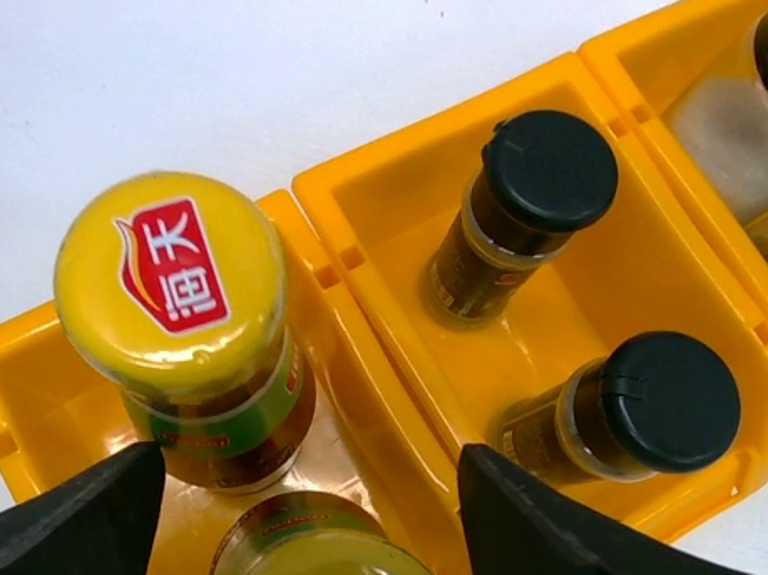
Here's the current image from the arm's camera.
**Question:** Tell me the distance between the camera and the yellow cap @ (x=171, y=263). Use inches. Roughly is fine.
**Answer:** About 4 inches

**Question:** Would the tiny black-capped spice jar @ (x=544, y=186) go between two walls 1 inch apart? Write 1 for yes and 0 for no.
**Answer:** 0

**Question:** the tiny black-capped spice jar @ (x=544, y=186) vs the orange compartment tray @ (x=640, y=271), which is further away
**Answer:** The orange compartment tray

